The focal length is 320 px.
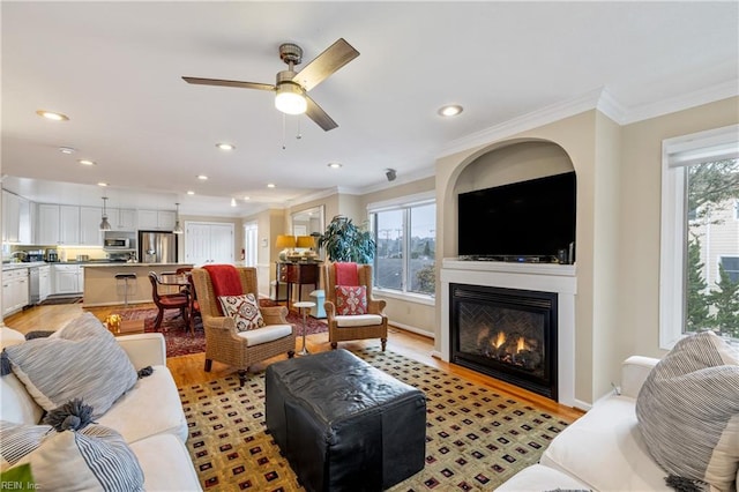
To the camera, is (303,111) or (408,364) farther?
(408,364)

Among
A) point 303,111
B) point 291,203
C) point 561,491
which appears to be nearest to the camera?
point 561,491

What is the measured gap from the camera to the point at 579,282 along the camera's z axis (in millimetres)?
2627

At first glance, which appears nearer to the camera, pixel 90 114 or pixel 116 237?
pixel 90 114

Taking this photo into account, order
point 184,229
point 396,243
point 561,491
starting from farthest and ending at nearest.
point 184,229 > point 396,243 > point 561,491

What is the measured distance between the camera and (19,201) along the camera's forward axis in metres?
6.76

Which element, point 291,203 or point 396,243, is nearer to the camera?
point 396,243

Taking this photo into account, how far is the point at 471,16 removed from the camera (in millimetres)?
1628

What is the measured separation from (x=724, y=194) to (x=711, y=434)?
229 cm

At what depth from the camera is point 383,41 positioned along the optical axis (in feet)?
5.96

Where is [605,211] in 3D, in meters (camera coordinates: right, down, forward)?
(1.92, -0.28, 2.65)

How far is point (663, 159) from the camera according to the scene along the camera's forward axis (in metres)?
2.57

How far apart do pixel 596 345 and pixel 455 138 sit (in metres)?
2.28

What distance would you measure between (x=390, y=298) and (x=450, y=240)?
200cm

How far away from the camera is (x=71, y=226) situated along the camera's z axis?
8.19 meters

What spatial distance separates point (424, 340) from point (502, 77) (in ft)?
11.2

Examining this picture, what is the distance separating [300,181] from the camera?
549 cm

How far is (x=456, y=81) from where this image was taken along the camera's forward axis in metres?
2.26

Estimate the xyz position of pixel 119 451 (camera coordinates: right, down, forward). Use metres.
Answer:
(-0.78, 0.64, 1.01)

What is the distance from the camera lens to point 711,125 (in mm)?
2369

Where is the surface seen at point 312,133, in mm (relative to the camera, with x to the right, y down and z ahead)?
(-574, -1132, 3264)

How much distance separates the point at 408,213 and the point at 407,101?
9.22ft

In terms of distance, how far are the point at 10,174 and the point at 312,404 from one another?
6031 millimetres
